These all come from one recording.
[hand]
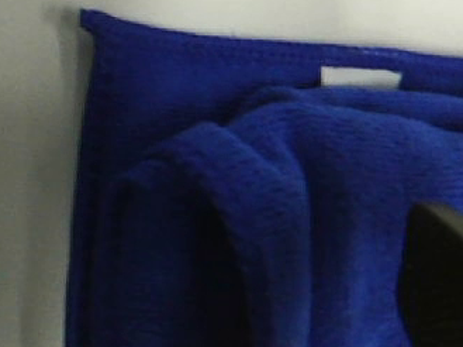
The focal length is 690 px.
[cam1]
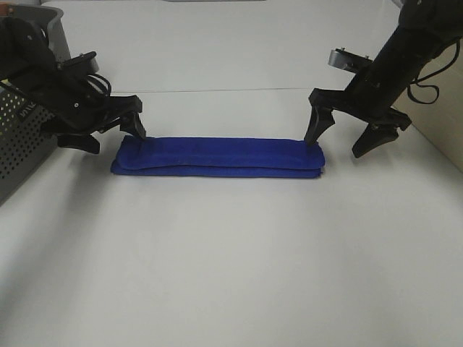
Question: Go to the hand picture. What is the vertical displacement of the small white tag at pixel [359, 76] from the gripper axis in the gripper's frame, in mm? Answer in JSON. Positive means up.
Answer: {"up_mm": 8}

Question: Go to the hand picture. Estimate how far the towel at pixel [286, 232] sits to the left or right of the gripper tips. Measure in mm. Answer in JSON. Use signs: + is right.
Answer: {"right_mm": 22}

